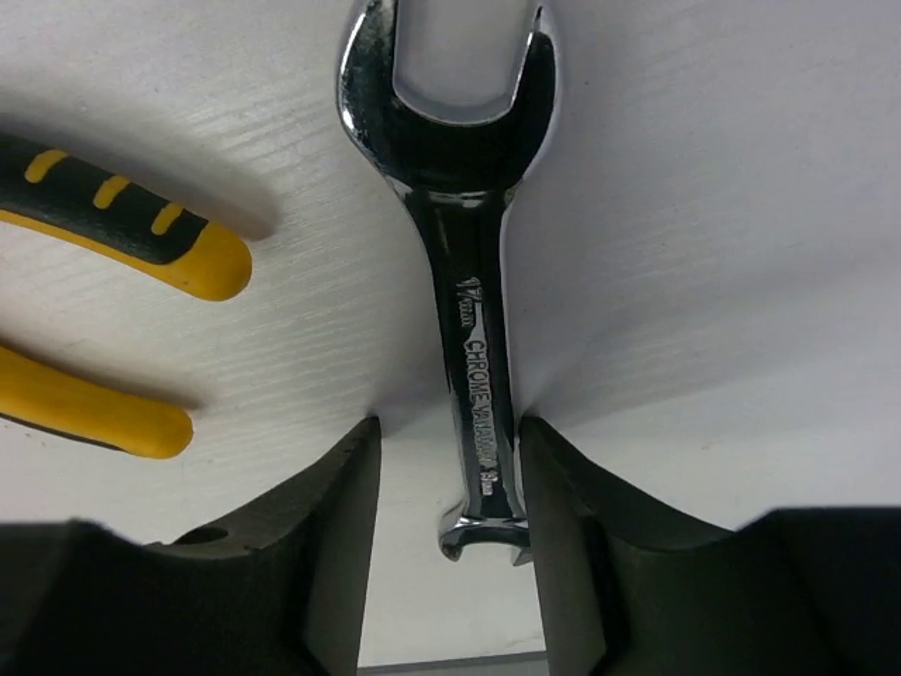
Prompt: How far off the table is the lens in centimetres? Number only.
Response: 8.8

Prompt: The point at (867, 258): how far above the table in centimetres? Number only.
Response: 0.0

